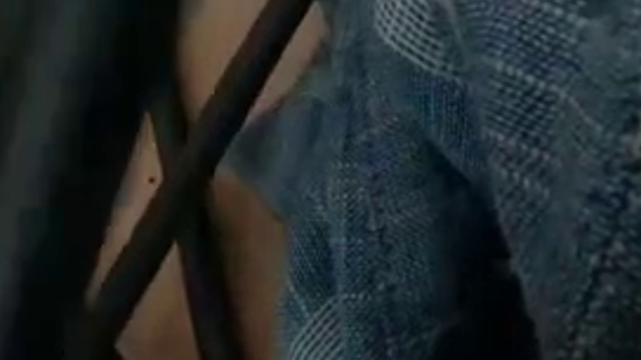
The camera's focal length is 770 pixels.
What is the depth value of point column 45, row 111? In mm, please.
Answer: 244mm
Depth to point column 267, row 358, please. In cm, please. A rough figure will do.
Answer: 20cm
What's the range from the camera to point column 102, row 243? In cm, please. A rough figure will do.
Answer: 23cm
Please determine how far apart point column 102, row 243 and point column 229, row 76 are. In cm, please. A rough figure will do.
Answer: 6cm
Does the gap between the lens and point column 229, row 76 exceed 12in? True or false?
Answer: false
